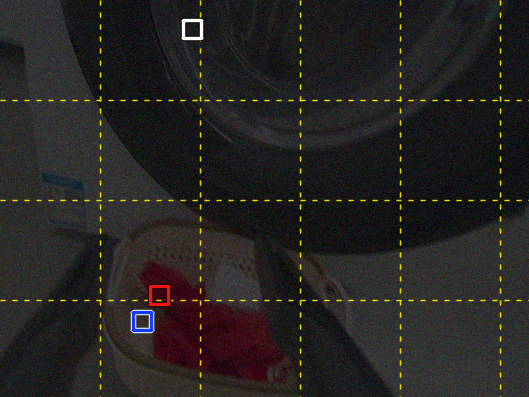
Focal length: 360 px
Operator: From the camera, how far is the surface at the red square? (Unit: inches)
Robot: Approximately 17.5 inches.
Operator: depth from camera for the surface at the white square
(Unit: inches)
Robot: About 16.5 inches.
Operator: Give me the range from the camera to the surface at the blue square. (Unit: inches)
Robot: About 18.1 inches.
